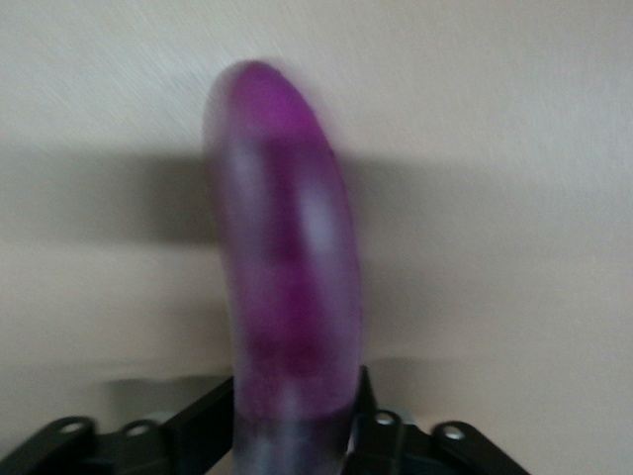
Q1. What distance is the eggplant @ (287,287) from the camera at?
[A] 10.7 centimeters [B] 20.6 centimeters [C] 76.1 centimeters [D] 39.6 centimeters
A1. A

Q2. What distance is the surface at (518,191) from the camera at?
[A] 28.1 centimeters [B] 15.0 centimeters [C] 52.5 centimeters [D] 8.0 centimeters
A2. B

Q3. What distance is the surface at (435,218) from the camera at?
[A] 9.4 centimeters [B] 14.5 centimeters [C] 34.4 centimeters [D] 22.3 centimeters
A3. B

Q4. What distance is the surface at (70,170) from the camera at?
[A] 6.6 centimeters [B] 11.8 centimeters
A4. B

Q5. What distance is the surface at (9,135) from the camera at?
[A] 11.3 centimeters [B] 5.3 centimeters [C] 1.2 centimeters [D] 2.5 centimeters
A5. A

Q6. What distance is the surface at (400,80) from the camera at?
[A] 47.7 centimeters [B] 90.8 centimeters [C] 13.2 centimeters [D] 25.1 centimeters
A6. C

